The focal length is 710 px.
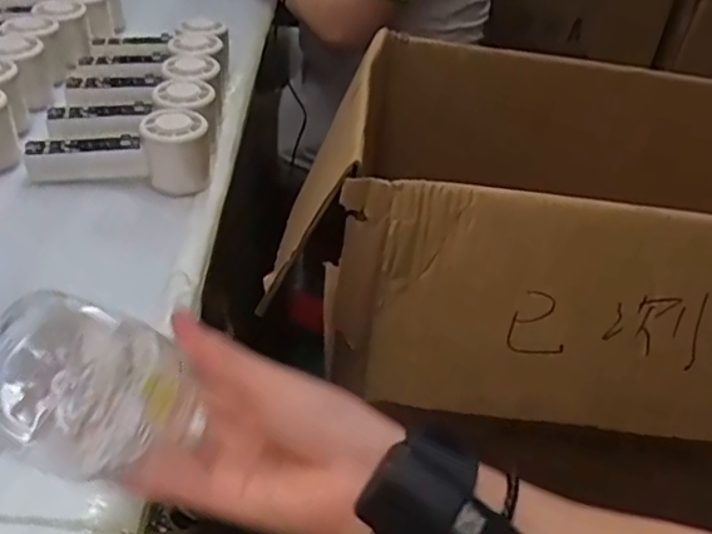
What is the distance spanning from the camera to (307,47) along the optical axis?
1284 millimetres

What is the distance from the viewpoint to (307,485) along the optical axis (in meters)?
0.30

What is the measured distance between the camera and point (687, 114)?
2.810 feet

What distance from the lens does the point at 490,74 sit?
85.5cm

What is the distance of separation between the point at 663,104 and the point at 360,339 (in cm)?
51.4

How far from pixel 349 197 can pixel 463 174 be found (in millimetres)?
612

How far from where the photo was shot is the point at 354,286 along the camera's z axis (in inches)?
22.59

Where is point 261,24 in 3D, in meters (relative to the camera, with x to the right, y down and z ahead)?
(-0.142, -0.364, 1.059)

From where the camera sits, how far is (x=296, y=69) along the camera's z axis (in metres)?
1.34

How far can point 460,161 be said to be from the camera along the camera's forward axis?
106.5 cm

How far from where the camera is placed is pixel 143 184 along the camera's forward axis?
632 mm

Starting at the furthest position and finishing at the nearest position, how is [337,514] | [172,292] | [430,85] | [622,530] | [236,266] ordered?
[236,266], [430,85], [172,292], [622,530], [337,514]

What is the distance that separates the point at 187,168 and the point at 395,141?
0.48 meters

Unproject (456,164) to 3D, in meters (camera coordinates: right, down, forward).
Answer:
(0.153, -0.155, 1.073)

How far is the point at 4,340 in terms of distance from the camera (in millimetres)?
230

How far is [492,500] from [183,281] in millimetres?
304

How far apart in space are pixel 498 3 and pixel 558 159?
0.96 metres

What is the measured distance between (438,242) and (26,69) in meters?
0.47

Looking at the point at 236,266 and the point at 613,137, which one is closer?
the point at 613,137

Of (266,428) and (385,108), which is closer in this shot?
(266,428)

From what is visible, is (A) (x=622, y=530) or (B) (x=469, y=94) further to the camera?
(B) (x=469, y=94)

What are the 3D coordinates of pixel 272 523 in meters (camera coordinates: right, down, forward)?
(-0.036, 0.110, 0.303)

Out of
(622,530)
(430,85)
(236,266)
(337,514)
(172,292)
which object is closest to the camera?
(337,514)
